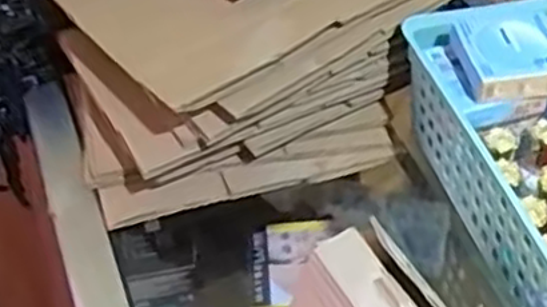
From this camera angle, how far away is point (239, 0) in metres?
0.572

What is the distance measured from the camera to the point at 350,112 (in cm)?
58.7

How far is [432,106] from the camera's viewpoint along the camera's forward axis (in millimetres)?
542

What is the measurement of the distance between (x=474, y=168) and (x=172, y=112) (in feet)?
0.607

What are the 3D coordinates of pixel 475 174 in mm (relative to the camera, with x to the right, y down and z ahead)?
(123, 13, 507)

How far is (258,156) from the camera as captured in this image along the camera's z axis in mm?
576

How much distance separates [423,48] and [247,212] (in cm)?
30.3

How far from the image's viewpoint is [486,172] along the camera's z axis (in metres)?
0.492

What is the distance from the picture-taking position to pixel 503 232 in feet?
1.569

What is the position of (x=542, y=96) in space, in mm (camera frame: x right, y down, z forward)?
(167, -35, 515)

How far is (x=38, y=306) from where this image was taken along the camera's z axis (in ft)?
3.676

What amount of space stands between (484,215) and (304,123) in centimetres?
13.9

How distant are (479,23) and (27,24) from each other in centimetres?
32.1

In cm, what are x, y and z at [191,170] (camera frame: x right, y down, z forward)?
(-5.2, 1.1, 56.9)

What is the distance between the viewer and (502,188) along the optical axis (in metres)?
0.478

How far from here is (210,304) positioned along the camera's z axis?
0.758 meters
